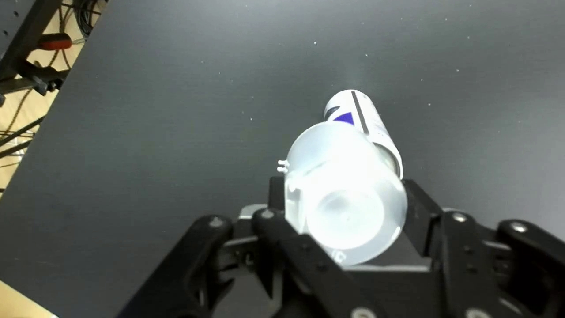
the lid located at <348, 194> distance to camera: 5.8 inches
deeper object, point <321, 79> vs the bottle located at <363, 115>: Point <321, 79>
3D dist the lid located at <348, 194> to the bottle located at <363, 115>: 6.0 inches
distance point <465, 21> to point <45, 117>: 21.4 inches
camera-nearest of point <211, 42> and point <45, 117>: Point <211, 42>
